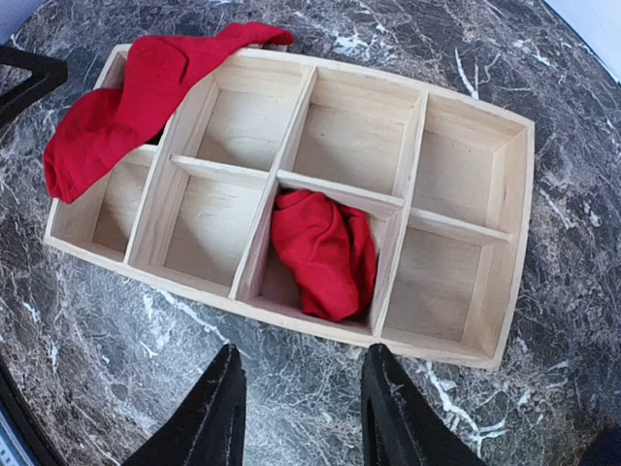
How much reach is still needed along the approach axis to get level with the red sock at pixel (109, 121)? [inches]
Roughly 6.3 in ahead of the tips.

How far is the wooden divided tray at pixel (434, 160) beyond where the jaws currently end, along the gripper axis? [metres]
Approx. 0.168 m.

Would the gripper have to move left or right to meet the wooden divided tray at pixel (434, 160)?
Right for the wooden divided tray at pixel (434, 160).

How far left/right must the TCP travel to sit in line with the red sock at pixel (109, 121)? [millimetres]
Maybe 140 mm left.

